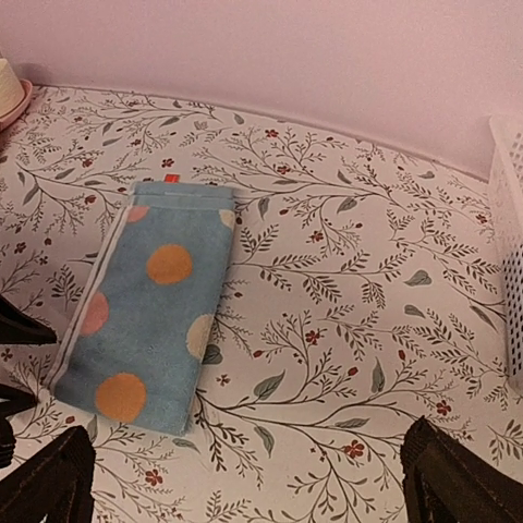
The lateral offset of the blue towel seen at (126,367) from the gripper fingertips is 9.9cm to the left.
